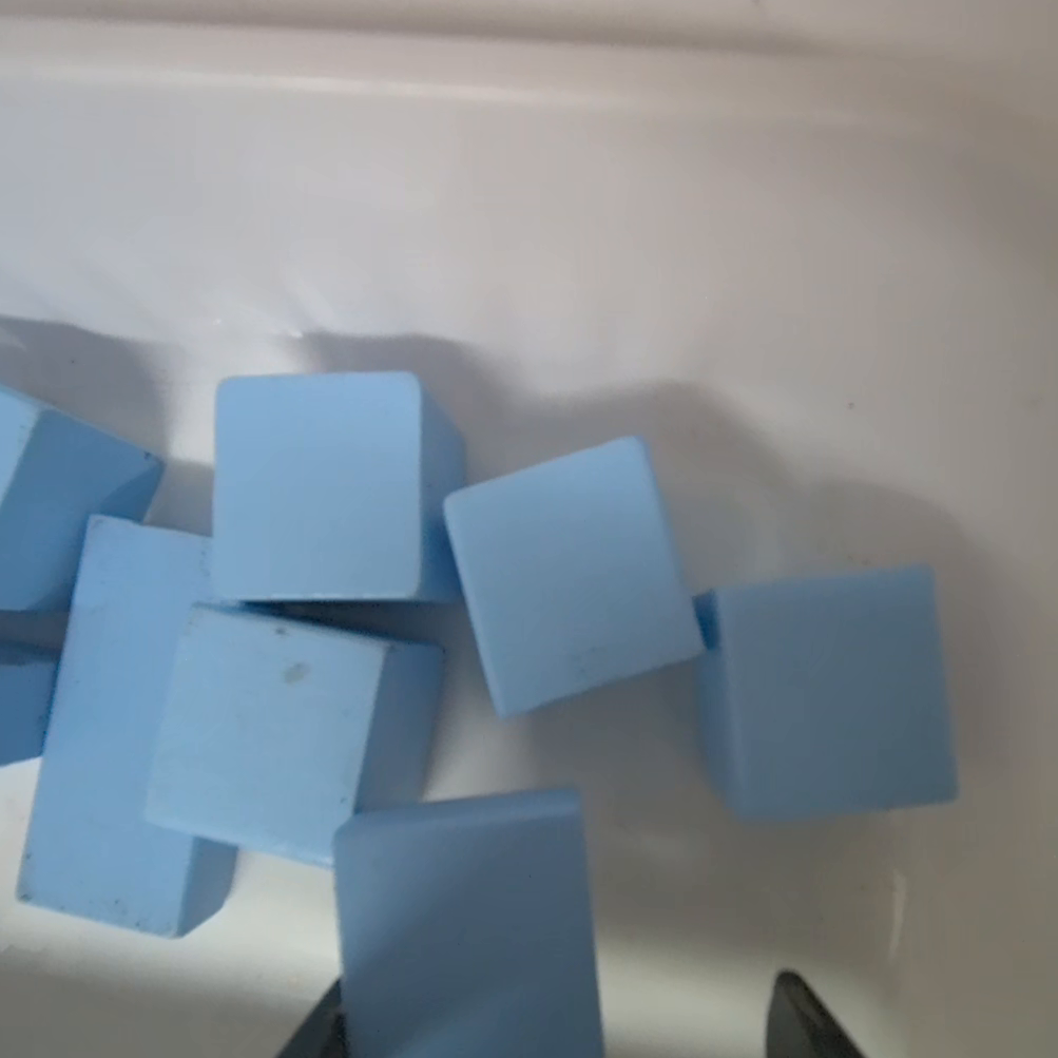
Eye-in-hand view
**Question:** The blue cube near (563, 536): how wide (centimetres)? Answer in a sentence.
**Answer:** For the blue cube near (563, 536), the width is 2.9cm.

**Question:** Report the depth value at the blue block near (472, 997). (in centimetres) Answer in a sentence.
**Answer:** From the viewpoint of this photo, the blue block near (472, 997) is 8.1cm away.

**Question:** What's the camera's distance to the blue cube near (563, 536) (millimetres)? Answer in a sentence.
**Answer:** From where the picture was taken, the blue cube near (563, 536) is about 98mm away.

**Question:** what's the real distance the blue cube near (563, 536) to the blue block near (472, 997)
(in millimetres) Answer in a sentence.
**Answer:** Going straight from the blue cube near (563, 536) to the blue block near (472, 997) covers 54mm.

